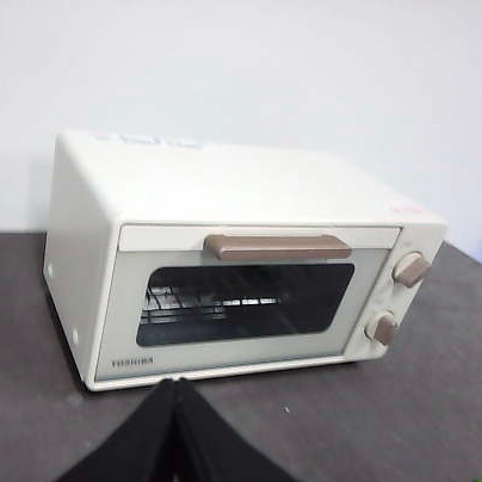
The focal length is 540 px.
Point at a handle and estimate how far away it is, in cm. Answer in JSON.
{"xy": [227, 247], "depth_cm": 42.6}
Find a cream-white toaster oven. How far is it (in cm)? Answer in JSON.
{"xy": [203, 259], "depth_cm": 45.9}
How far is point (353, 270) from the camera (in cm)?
54.0
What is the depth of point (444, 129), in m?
1.019
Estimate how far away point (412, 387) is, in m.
0.651
